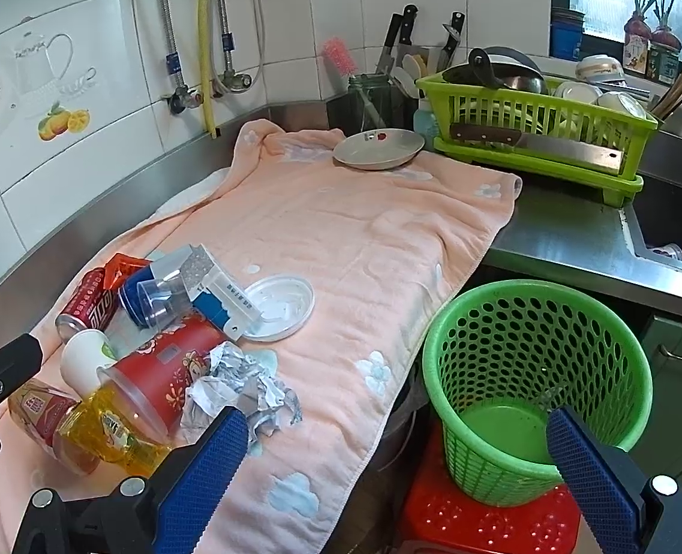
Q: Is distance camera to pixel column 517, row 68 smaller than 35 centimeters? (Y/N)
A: N
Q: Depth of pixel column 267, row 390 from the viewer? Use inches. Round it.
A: approx. 9 inches
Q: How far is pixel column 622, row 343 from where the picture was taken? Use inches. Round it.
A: approx. 14 inches
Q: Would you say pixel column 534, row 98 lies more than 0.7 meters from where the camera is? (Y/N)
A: N
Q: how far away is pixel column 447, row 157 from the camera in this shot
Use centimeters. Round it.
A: approx. 62 centimeters
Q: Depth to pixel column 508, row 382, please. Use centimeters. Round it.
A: approx. 53 centimeters
